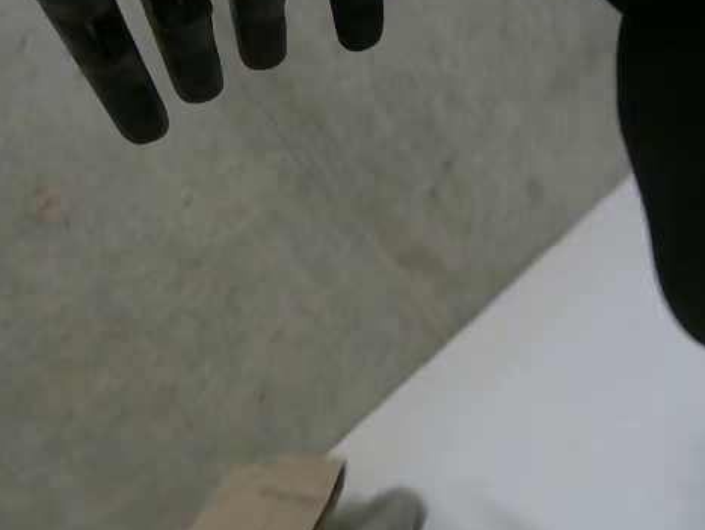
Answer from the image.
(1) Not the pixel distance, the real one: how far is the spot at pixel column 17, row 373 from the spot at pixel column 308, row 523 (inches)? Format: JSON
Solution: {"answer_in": 14.7}
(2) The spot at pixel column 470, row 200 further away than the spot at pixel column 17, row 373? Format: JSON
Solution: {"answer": true}
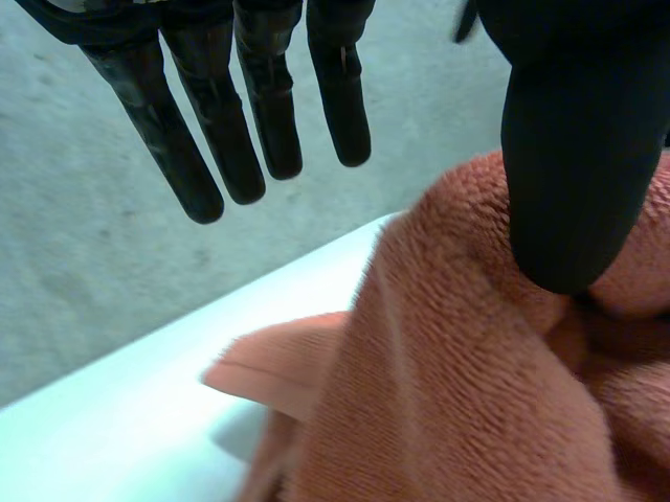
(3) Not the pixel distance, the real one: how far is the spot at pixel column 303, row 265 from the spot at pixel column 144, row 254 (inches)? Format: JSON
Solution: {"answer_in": 9.5}
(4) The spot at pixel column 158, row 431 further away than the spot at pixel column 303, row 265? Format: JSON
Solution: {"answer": false}
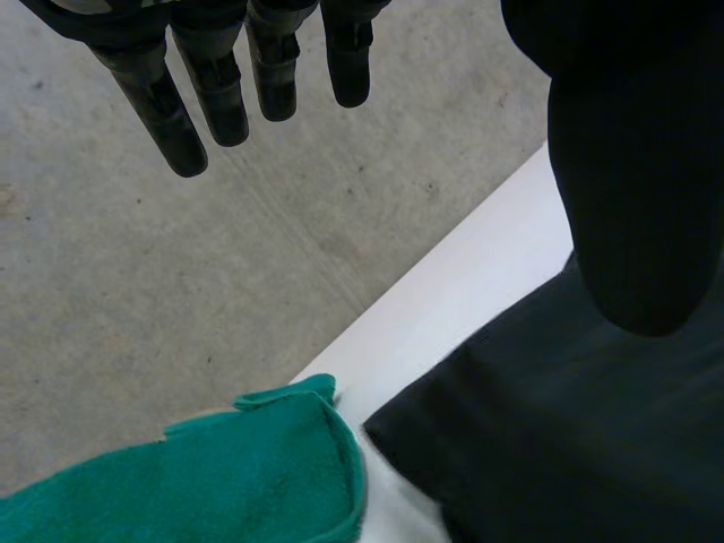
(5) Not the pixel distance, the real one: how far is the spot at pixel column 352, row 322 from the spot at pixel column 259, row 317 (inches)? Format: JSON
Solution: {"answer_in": 5.4}
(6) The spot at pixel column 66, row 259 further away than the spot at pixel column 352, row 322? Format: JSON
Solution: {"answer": false}
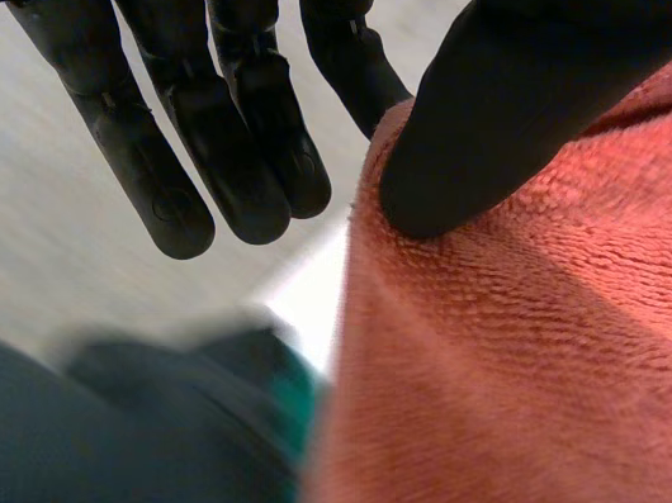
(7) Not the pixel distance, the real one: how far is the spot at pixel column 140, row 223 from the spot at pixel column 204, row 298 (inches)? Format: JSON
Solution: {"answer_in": 4.5}
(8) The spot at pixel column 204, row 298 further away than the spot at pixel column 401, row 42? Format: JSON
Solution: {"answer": false}
